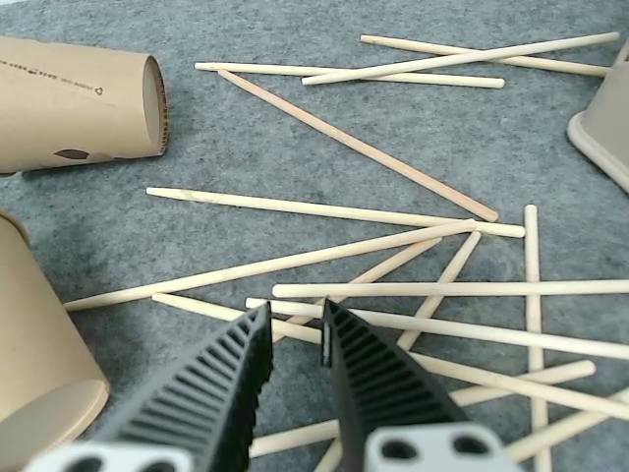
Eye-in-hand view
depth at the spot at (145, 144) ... 22.0 cm
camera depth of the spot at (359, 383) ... 9.4 cm
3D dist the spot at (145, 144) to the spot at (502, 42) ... 21.5 cm
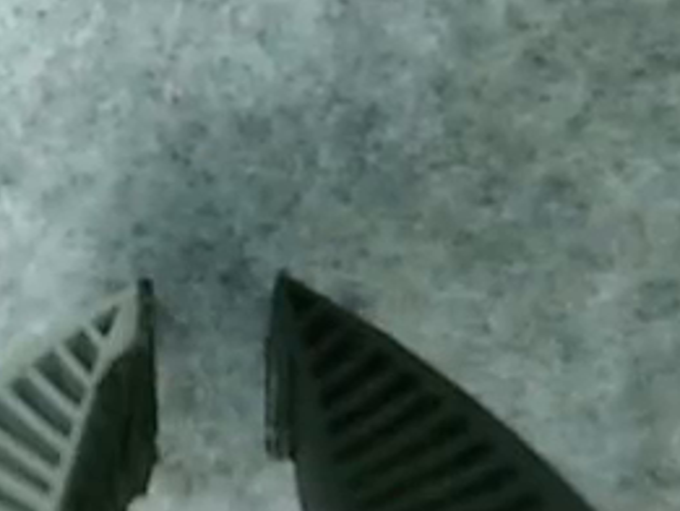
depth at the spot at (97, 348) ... 10.8 cm
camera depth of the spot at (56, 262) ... 11.8 cm
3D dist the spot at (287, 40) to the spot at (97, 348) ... 3.4 cm
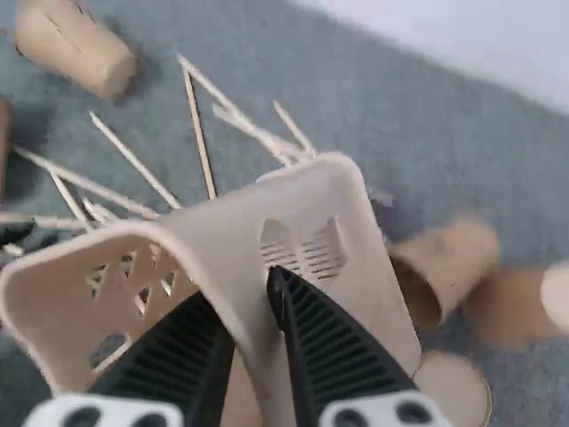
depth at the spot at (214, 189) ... 40.6 cm
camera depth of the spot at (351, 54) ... 47.5 cm
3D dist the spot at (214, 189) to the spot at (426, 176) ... 22.0 cm
